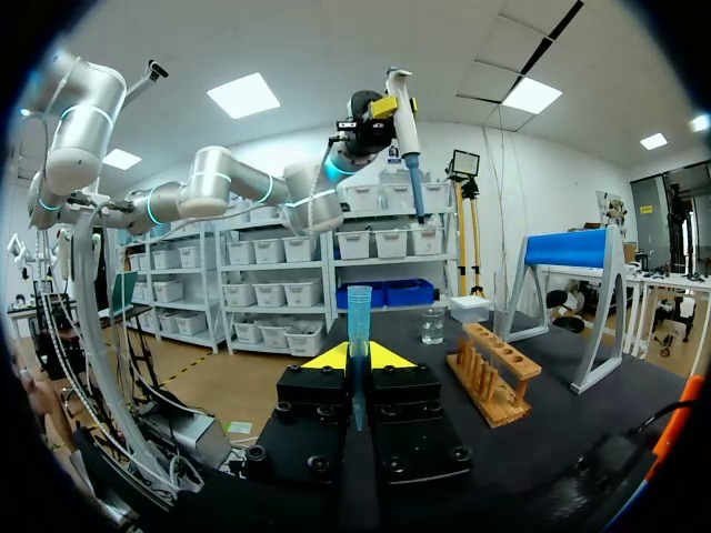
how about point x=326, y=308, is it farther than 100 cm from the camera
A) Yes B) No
A
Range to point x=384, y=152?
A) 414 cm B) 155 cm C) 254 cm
C
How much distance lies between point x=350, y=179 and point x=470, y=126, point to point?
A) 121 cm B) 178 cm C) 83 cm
B
